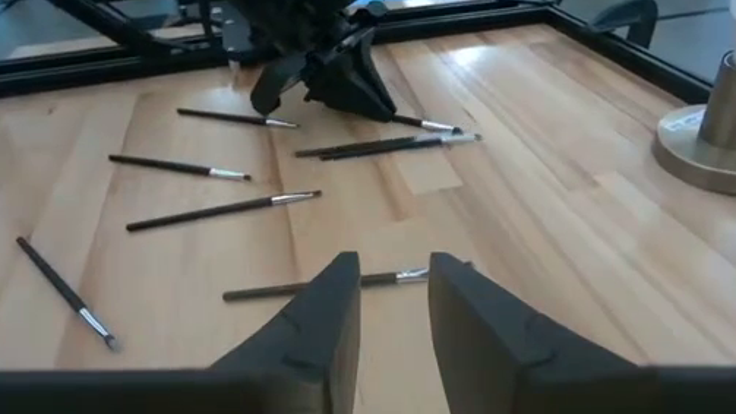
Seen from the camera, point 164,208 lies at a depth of 351 millimeters.
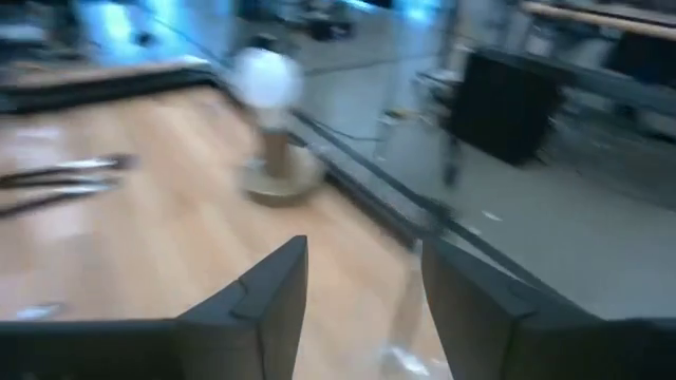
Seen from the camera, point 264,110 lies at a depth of 337 millimeters.
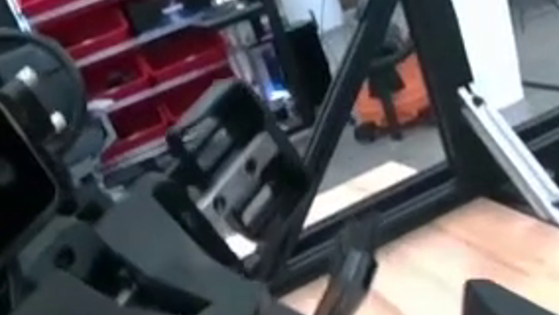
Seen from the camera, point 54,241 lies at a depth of 192 millimeters.
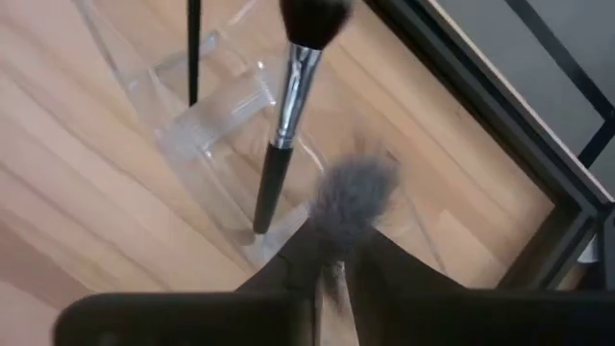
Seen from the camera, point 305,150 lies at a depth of 203 millimeters.
